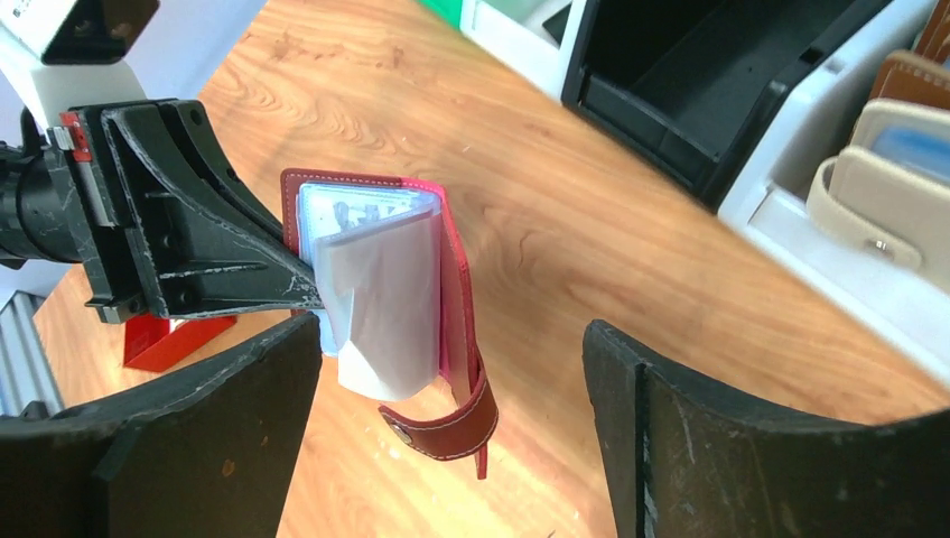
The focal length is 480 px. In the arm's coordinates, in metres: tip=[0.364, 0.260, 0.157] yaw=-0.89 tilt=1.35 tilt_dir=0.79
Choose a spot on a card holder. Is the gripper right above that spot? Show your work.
Card holder: at (449, 437)
Where the gripper would land: (569, 399)
Error right in the picture ≈ -0.026 m
Error up in the picture ≈ -0.027 m
Picture right, in the arm's axes = (cos(yaw), sin(yaw)) = (cos(-0.89), sin(-0.89)) = (0.629, -0.777)
Picture up, in the arm's axes = (-sin(yaw), cos(yaw)) = (0.777, 0.629)
Move = error right × picture right + error up × picture up = -0.026 × (0.629, -0.777) + (-0.027) × (0.777, 0.629) = (-0.037, 0.003) m
New position = tip + move = (0.364, 0.260) + (-0.037, 0.003) = (0.327, 0.263) m
Length of the move = √((-0.037)² + 0.003²) = 0.037 m
Lined up (within 0.02 m)? 0.037 ≥ 0.02, so no
